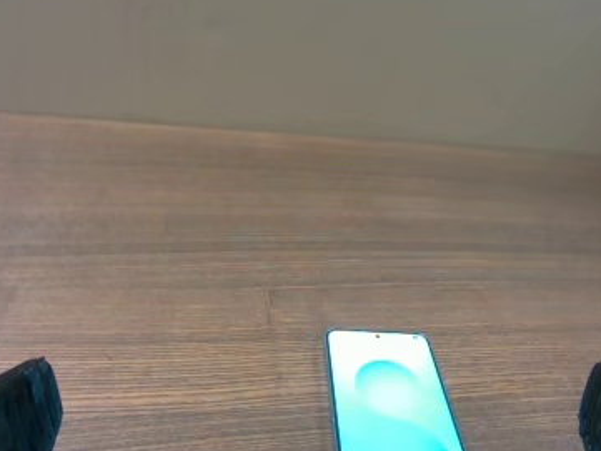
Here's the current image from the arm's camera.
fingertips to the phone under 10 centimetres? (yes/no)
Answer:
No.
